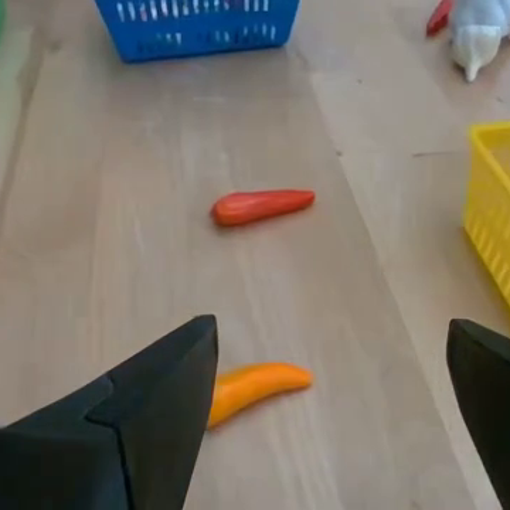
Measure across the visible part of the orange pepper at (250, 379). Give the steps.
Real span ≈ 1.4 cm
Endpoints: (245, 367), (259, 400)
Apparent span = √((259 − 245)² + (400 − 367)²) = 36 px
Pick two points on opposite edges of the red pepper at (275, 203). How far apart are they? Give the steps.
Real span ≈ 5.5 cm
Endpoints: (211, 212), (313, 198)
Apparent span = √((313 − 211)² + (212 − 198)²) = 103 px
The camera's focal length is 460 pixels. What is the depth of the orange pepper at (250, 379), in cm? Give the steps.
Distance = focal length × real span ÷ apparent span = 460 × 1.4 ÷ 36 = 17.9 cm
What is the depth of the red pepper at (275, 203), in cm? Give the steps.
Distance = focal length × real span ÷ apparent span = 460 × 5.5 ÷ 103 = 24.6 cm
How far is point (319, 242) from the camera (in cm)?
23.7
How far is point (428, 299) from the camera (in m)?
0.219
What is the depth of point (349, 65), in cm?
34.5
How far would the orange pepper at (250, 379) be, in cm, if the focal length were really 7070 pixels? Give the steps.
Distance = focal length × real span ÷ apparent span = 7070 × 1.4 ÷ 36 = 274.9 cm
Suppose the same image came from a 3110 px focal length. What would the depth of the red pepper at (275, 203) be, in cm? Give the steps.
Distance = focal length × real span ÷ apparent span = 3110 × 5.5 ÷ 103 = 166.1 cm
